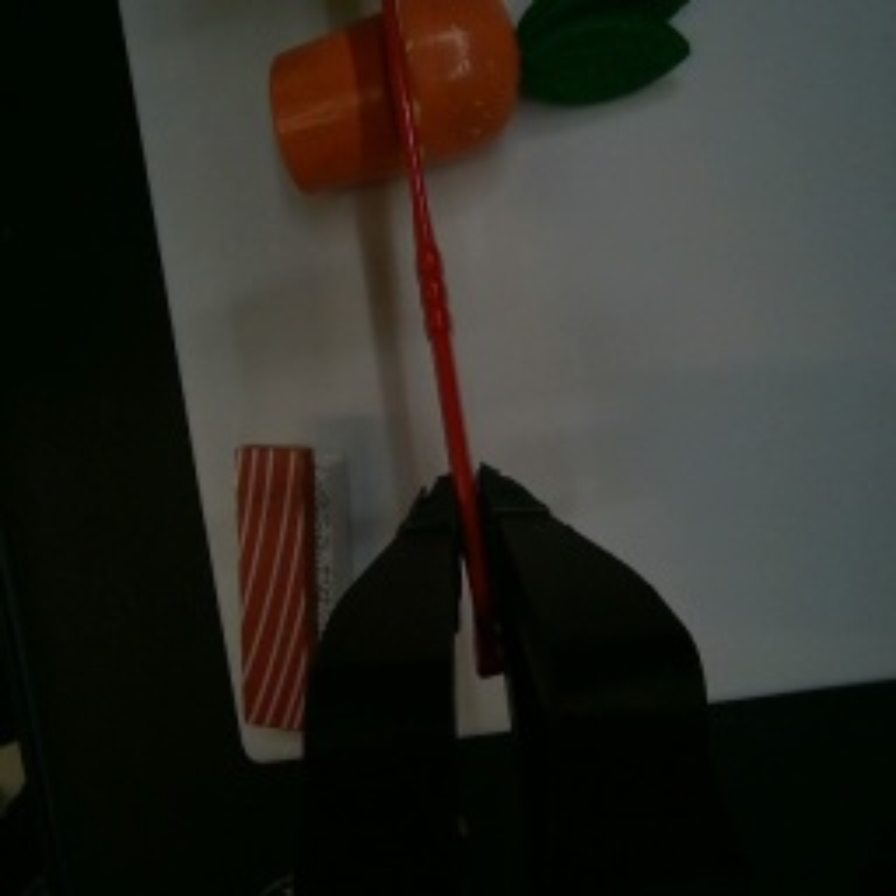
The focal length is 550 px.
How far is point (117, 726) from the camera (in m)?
0.227
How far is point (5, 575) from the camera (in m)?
0.227
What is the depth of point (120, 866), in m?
0.231
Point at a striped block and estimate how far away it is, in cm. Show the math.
Position in the image: (274, 488)
Edge pixels: (243, 589), (313, 589)
Size in the image = 313 − 243 = 70 px
Real size ≈ 2.4 cm
Distance = focal length × real size ÷ size in the image = 550 × 2.4 ÷ 70 = 18.9 cm
